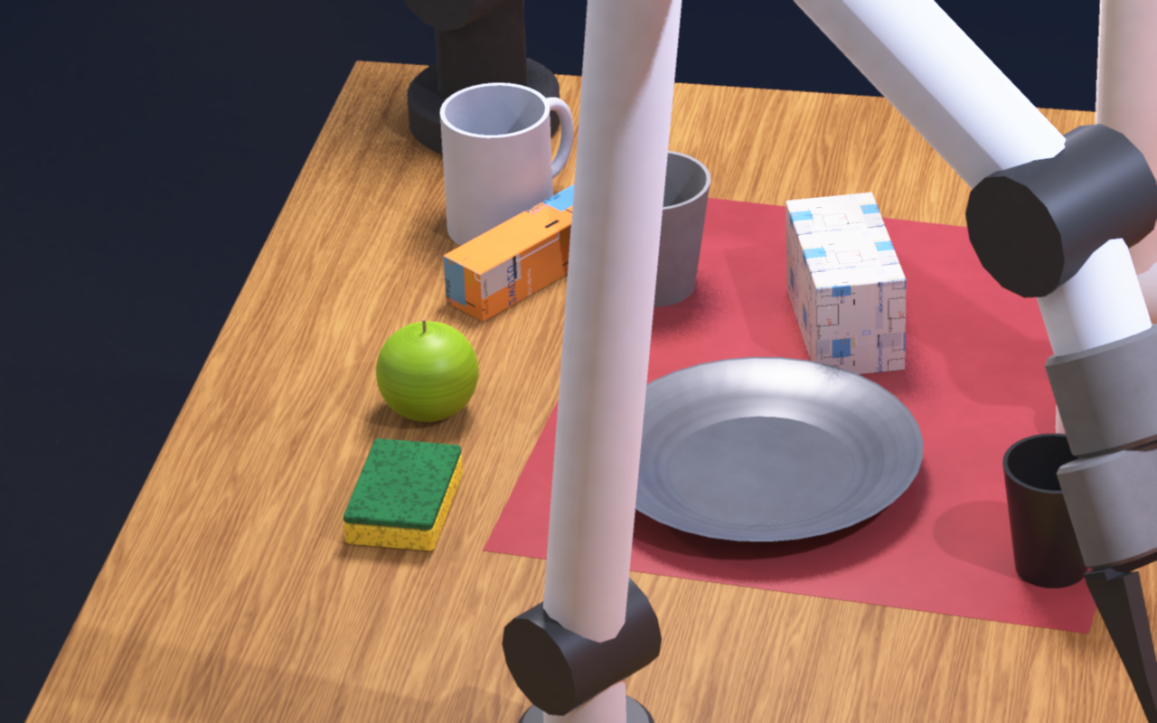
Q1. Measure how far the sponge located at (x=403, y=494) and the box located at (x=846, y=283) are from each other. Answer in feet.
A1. 1.2

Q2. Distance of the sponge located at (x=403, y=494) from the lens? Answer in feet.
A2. 9.0

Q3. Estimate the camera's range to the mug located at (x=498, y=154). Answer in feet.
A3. 9.8

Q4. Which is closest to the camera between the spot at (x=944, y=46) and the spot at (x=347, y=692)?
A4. spot at (x=944, y=46)

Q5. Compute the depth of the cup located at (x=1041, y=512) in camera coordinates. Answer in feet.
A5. 8.6

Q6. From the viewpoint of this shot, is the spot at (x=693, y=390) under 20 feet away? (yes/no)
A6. yes

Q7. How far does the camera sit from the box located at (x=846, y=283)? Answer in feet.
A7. 9.4

